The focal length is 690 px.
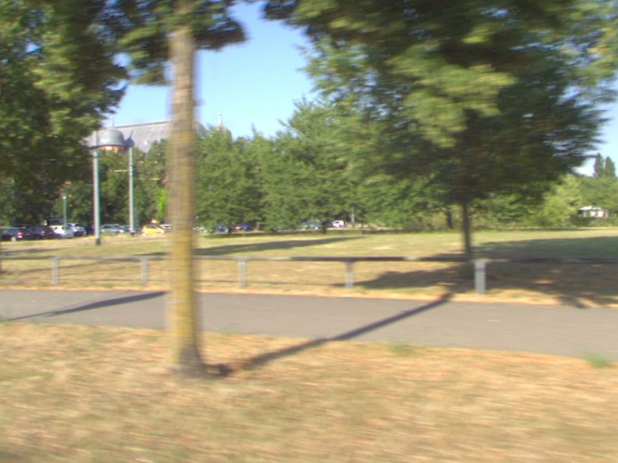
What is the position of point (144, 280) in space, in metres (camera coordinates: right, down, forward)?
(-3.78, 1.08, 15.63)

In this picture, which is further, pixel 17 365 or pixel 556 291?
pixel 556 291

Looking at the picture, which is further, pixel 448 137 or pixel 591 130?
pixel 591 130

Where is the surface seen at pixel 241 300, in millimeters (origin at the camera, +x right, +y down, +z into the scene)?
(-1201, 1177, 12115)

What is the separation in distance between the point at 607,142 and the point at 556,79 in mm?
2849

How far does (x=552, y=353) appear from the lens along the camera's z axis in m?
7.37

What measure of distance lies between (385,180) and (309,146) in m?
32.8

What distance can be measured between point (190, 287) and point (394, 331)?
361cm

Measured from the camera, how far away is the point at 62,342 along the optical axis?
8577 mm

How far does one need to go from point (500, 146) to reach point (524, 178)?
2.50ft

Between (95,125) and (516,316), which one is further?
(95,125)

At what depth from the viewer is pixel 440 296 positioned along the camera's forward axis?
37.9 ft

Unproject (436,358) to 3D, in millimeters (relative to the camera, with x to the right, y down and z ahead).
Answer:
(1325, 1262, 7143)

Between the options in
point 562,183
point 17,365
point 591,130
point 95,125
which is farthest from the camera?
point 95,125

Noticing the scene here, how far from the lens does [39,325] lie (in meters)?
9.61

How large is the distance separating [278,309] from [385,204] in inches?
1119

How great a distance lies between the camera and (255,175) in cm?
5278

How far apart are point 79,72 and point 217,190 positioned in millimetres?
42620

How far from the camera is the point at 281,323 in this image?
9707 mm

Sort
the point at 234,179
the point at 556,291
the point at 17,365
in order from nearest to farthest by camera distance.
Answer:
the point at 17,365
the point at 556,291
the point at 234,179

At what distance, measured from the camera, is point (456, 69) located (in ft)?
21.1

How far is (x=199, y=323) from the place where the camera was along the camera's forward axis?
20.1 ft

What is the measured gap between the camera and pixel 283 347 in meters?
7.80
